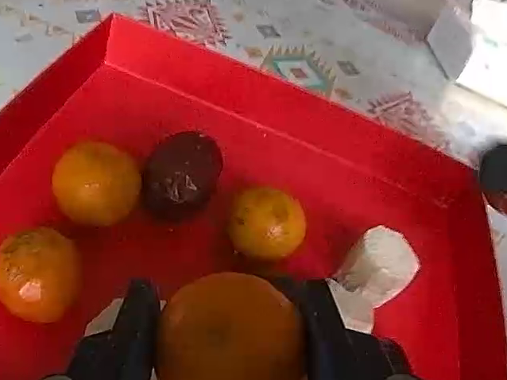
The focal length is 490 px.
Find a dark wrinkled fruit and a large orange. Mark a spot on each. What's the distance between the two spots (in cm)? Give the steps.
Dark wrinkled fruit: at (181, 175), depth: about 20.0 cm
Large orange: at (229, 349), depth: about 10.0 cm
Gap in the image plane: about 4.1 cm
Depth gap = 20.0 - 10.0 = 10.0 cm
Total distance = sqrt(gap in the image plane^2 + depth gap^2) = sqrt(4.1^2 + 10.0^2) = 10.8 cm
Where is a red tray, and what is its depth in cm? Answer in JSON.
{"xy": [390, 147], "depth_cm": 26.9}
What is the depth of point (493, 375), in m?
0.171
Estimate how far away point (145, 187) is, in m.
0.201
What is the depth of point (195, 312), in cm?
10.6
